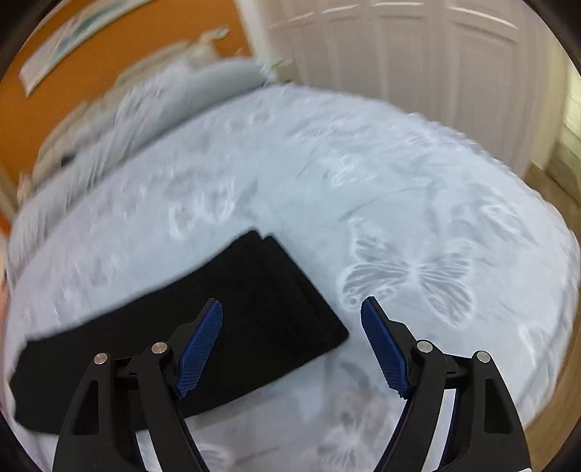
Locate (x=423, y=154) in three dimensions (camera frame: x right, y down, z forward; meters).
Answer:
(0.195, -0.133, 0.273)

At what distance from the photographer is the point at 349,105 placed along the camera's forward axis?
1.400ft

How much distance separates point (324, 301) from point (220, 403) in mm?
119

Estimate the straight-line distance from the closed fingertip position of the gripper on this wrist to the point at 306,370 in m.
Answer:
0.06

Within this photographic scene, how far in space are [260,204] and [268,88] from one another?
2.215ft

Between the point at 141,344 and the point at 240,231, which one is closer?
the point at 141,344

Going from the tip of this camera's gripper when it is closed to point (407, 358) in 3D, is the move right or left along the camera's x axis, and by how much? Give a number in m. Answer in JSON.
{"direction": "right", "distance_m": 0.042}

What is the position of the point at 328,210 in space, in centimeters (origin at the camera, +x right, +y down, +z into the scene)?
(3.9, -3.7, 23.5)

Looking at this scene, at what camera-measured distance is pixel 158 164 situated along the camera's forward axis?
1.488 ft

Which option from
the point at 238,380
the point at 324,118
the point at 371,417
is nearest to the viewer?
the point at 371,417

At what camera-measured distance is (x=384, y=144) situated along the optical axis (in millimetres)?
300

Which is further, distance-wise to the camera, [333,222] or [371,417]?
[333,222]

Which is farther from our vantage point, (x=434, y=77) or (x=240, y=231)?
(x=434, y=77)

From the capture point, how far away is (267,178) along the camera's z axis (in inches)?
11.60

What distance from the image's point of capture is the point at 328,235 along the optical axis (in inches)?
8.46

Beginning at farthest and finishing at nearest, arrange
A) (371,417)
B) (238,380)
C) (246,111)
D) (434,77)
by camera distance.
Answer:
(434,77), (246,111), (238,380), (371,417)

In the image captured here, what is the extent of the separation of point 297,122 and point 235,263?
12.94 inches

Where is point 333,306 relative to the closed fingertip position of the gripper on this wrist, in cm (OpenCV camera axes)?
(3.2, 1.3, 4.3)

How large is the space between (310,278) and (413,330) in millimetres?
97

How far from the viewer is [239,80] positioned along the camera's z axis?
633 millimetres

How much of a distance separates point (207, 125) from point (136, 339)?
56.9 cm

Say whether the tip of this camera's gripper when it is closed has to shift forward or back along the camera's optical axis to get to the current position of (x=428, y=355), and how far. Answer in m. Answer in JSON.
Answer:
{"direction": "back", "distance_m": 0.064}

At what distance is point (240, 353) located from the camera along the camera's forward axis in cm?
15.7

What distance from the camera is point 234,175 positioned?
0.32 metres

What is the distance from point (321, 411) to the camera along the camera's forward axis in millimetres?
124

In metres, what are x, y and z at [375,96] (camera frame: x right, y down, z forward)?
(0.485, -0.850, 1.026)

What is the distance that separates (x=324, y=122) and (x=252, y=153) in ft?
0.49
